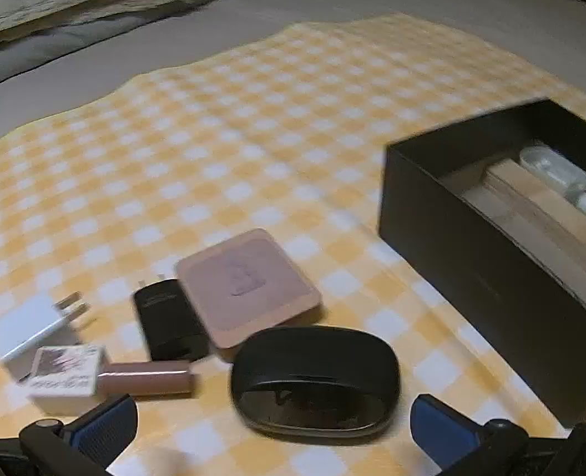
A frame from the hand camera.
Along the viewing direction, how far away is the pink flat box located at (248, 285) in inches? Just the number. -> 9.1
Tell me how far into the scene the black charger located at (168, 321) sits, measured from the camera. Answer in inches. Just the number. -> 8.1
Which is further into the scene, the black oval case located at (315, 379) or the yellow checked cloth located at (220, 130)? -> yellow checked cloth
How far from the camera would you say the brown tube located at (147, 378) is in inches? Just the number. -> 7.3
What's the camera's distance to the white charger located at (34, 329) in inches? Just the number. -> 7.6
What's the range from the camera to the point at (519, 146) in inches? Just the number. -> 12.6
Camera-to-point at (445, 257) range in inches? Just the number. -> 8.8
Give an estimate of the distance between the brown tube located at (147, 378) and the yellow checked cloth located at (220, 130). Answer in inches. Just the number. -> 10.8
